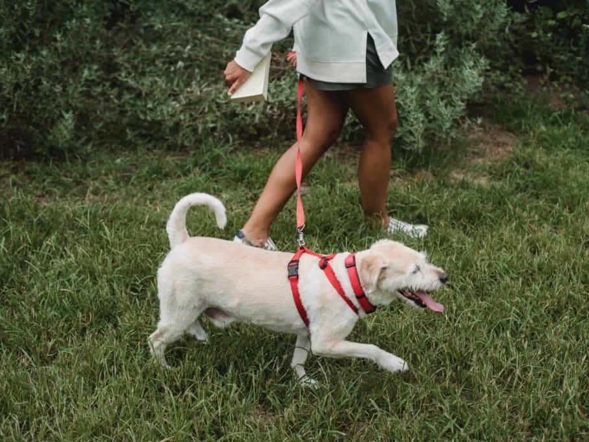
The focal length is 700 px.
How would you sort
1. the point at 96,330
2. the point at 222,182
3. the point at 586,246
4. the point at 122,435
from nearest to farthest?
the point at 122,435, the point at 96,330, the point at 586,246, the point at 222,182

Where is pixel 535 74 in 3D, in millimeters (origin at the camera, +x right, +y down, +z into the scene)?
(2244, -1363, 6488)

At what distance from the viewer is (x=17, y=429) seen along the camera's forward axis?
2.75 meters

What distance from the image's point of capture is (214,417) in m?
2.81

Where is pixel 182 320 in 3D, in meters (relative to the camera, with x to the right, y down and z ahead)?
(-0.48, 0.43, 3.00)

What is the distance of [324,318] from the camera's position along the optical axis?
2.87 metres

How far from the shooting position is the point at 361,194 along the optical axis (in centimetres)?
419

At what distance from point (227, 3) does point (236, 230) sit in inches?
94.1

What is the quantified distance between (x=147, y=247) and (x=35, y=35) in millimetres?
2185

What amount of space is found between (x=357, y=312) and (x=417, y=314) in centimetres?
64

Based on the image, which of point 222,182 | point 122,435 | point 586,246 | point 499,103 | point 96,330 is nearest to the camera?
point 122,435

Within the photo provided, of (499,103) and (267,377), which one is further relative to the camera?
(499,103)

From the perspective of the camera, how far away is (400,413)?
2.86 m

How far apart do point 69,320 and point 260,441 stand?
1290mm

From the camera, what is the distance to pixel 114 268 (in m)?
3.82

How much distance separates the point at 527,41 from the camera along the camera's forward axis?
20.8 ft

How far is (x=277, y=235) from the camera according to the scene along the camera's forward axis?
13.8ft

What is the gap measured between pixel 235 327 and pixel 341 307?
0.74 metres

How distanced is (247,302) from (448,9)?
11.1 ft

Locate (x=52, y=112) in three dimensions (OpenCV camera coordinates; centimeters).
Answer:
(-180, -80, 519)

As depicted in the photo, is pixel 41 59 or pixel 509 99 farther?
pixel 509 99

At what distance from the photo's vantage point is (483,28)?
560 cm

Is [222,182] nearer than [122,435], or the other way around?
[122,435]
